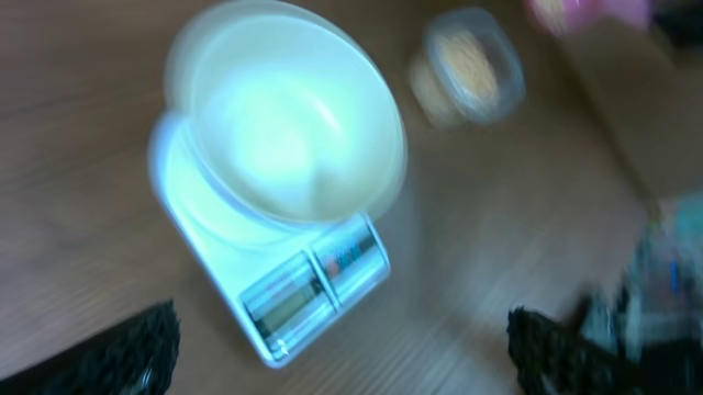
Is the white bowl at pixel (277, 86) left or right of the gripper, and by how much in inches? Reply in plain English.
Compared with the fingertips, the white bowl sits off to the side by 2.5 inches to the left.
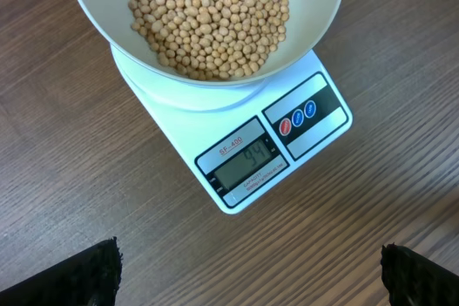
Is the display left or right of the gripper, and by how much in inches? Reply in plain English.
Compared with the fingertips, the display sits off to the side by 0.1 inches to the left.
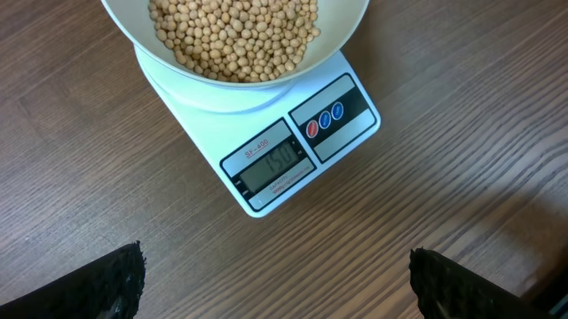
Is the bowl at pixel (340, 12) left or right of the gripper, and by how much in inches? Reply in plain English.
Compared with the fingertips, the bowl sits off to the side by 1.6 inches to the right.
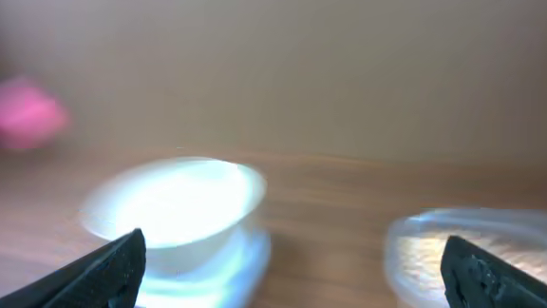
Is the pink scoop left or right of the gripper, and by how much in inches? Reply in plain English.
Compared with the fingertips, the pink scoop sits off to the side by 10.9 inches to the left.
